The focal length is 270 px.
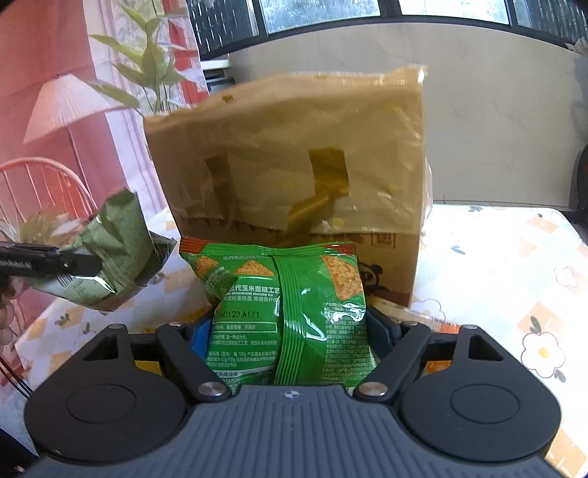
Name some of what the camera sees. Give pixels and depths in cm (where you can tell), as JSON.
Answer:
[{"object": "potted plant", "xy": [147, 66], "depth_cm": 56.8}, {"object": "lamp", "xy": [63, 107]}, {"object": "bright green chip bag", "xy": [290, 294], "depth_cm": 12.2}]

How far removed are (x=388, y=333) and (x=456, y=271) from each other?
253mm

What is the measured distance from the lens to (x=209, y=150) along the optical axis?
9.60 inches

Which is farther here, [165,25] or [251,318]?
[165,25]

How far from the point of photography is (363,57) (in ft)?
3.687

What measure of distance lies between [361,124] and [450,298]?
210 mm

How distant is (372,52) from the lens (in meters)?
1.094

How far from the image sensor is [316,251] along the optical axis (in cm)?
15.1

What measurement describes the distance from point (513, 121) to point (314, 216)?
5.032 feet

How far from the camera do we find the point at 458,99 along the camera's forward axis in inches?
42.55

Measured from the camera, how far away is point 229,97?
0.205 metres

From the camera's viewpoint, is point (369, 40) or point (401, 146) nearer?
point (401, 146)

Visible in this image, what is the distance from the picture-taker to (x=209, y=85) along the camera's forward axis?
1156 millimetres

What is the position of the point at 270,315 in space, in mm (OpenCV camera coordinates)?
(-9, 32, 114)

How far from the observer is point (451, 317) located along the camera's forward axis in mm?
240

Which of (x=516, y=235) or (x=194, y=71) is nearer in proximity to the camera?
(x=516, y=235)

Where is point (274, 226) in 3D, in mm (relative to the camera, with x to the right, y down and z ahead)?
(-16, -13, 254)

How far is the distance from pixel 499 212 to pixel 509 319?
0.251m
